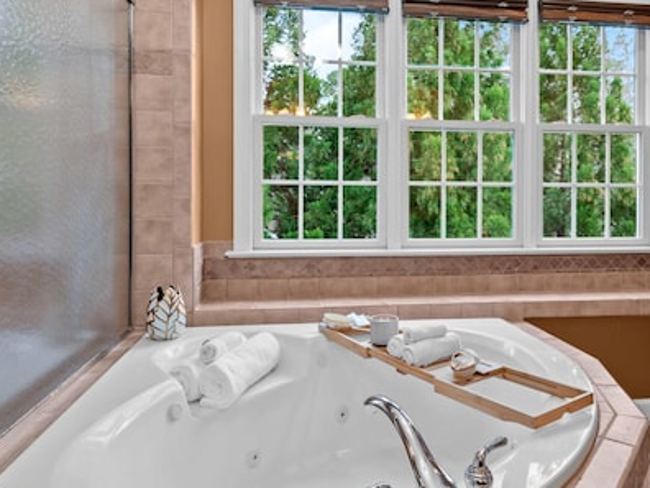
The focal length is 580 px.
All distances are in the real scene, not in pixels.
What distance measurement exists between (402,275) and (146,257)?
1.23 metres

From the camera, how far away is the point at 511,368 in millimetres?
1837

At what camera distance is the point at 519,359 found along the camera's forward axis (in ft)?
6.63

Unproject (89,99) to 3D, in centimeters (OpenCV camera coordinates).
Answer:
(-77, -48, 196)

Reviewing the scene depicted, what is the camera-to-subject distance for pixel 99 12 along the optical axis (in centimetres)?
204

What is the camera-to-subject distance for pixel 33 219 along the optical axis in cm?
156

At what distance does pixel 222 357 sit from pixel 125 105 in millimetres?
1135

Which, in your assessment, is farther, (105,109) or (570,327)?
(570,327)

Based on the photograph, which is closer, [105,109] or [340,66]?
[105,109]

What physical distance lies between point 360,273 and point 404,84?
101 cm

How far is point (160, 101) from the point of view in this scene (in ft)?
8.18

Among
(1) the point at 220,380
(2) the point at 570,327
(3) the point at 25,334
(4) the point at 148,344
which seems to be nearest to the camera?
(3) the point at 25,334

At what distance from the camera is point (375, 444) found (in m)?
2.11

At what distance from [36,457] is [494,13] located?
2759 mm

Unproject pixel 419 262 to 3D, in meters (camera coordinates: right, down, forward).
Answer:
(0.49, 0.09, 2.96)

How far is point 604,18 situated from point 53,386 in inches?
121

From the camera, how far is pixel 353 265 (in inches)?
116

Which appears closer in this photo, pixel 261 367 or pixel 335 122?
pixel 261 367

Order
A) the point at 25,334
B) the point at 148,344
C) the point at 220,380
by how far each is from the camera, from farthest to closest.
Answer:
1. the point at 148,344
2. the point at 220,380
3. the point at 25,334

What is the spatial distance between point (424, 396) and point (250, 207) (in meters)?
1.33

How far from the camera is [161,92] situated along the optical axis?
2.49 meters

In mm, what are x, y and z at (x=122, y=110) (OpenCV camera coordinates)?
(-801, -534, 2349)

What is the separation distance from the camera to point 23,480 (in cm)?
114
